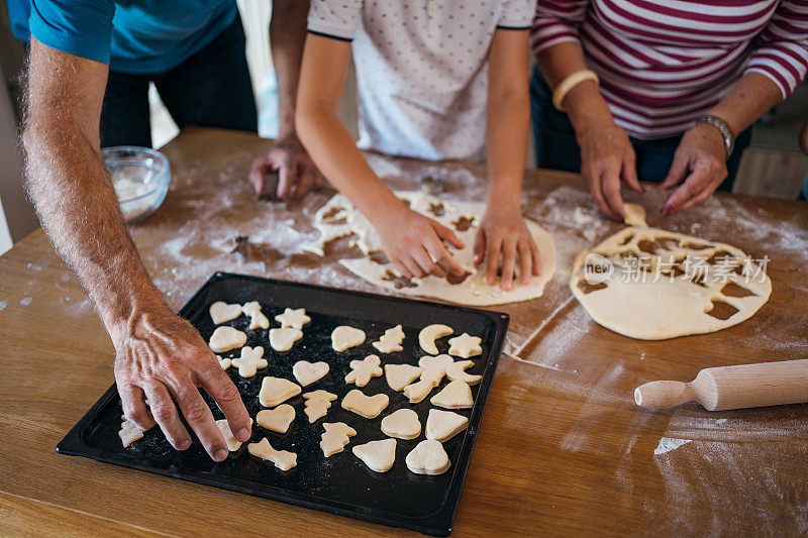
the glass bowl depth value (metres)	1.455
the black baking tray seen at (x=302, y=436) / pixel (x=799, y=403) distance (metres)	0.596
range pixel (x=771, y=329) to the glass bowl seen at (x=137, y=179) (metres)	1.034
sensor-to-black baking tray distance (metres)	0.979
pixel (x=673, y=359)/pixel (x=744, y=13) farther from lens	pixel (x=744, y=13)
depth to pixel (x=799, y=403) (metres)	1.012
